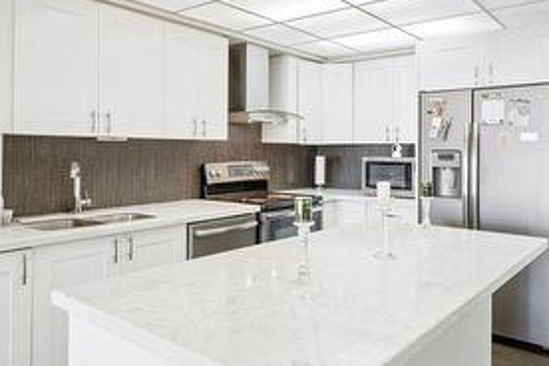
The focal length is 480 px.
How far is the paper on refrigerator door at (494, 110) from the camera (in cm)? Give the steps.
Opposite edges: (493, 97), (493, 125)
Real size ≈ 20.2 cm
Size in the image = 125 - 97 = 28 px
Distance from the camera = focal length · real size / size in the image = 480 · 20.2 / 28 = 346.3 cm
